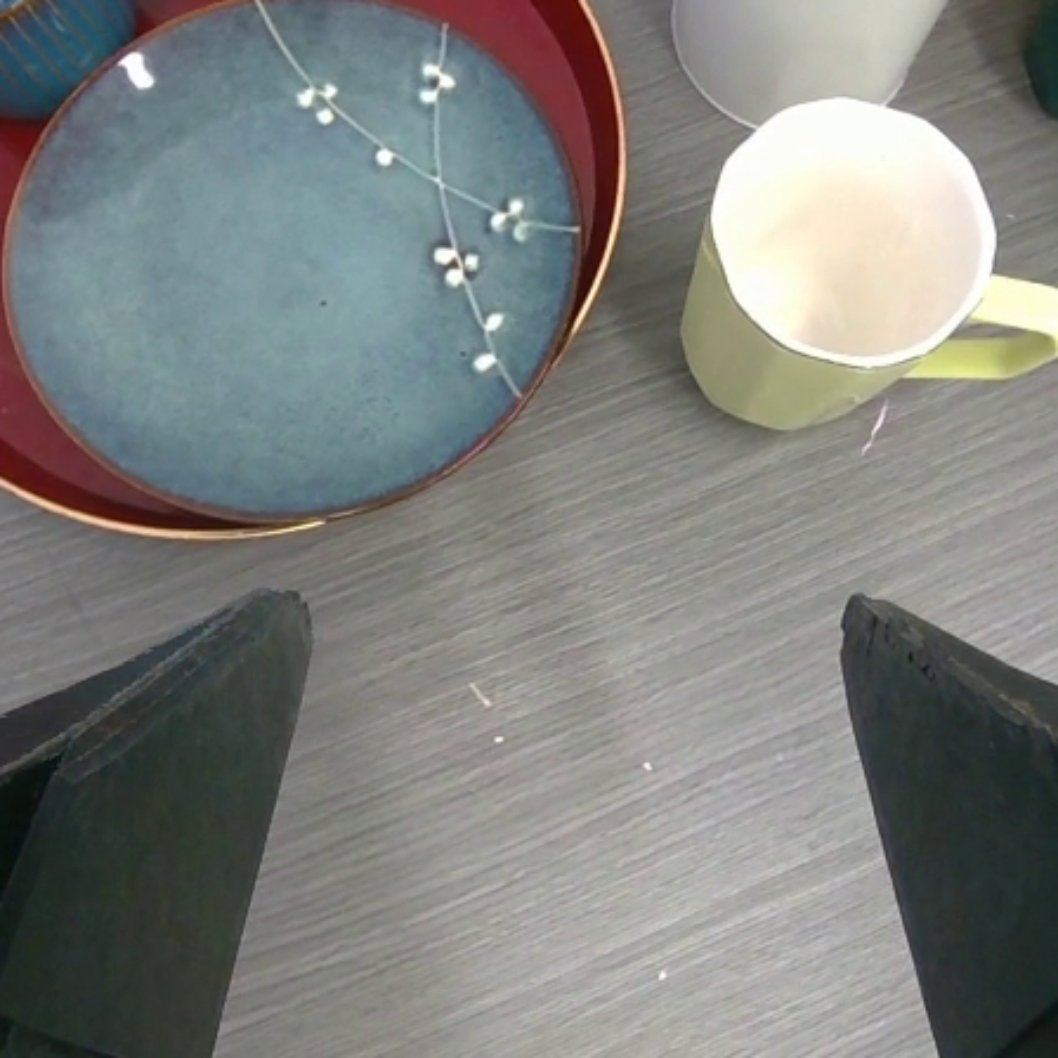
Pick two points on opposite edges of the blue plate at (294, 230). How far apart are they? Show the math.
Real size: about 20.8 cm
Edges: (5, 276), (577, 238)
Apparent size = sqrt((577 - 5)^2 + (276 - 238)^2) = 573 px
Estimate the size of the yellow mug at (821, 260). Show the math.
Real size: about 8.9 cm
Edges: (690, 291), (994, 220)
Apparent size = sqrt((994 - 690)^2 + (291 - 220)^2) = 312 px
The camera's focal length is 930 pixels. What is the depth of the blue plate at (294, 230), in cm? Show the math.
Distance = focal length * real size / apparent size = 930 * 20.8 / 573 = 33.8 cm
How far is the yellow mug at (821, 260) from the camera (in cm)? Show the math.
Distance = focal length * real size / apparent size = 930 * 8.9 / 312 = 26.5 cm
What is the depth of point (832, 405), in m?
0.302
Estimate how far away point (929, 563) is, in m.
0.361
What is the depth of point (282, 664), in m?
0.138
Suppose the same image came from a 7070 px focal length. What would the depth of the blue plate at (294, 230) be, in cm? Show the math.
Distance = focal length * real size / apparent size = 7070 * 20.8 / 573 = 256.6 cm
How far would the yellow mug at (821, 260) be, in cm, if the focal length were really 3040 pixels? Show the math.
Distance = focal length * real size / apparent size = 3040 * 8.9 / 312 = 86.7 cm
